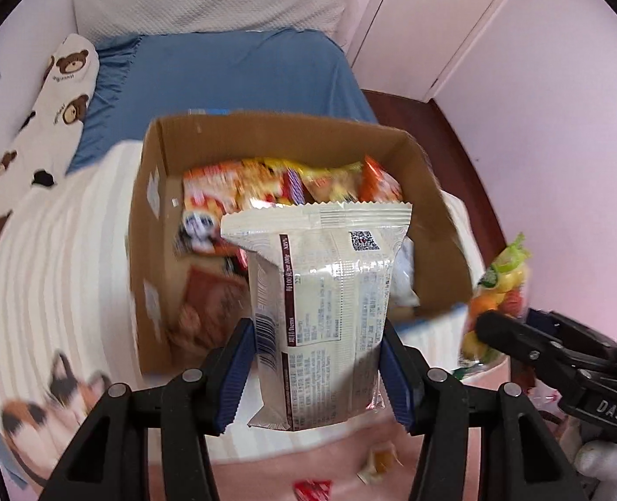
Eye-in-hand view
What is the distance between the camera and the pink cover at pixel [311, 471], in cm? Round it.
I'd say 27 cm.
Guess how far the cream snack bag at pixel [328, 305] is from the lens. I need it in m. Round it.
Looks like 0.09 m.
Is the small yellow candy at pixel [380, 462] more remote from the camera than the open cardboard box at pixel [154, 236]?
Yes.
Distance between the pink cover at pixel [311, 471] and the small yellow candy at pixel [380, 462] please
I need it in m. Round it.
They're about 0.11 m apart.
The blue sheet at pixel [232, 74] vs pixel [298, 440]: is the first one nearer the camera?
No.
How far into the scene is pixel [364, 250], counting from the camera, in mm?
97 mm.
